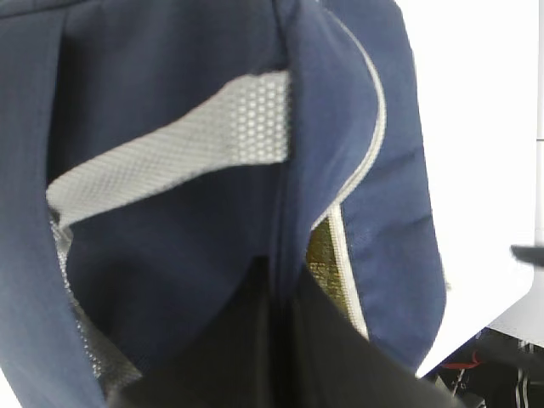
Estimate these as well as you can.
Please report the distance between the lens and the surface at <282, 259>. Roughly is fine. -> 10cm.
Tell me how far into the scene the surface at <505, 279> sits, measured from the camera. Roughly is fine. -> 68cm.
Estimate the distance between the camera and the surface at <337, 360>. Roughly is fine. -> 7cm.
Camera-wise, the surface at <252, 132> or the surface at <537, 223>, which is closer? -> The surface at <252, 132>.
Estimate how far from the lens the surface at <240, 101> is. Roughly is fine. -> 9cm.
What distance is the surface at <493, 140> from the camera at? Roughly is fine. -> 62cm.
Any idea how far the surface at <282, 259> is from the surface at <240, 101>? Roughly is fine. -> 4cm.
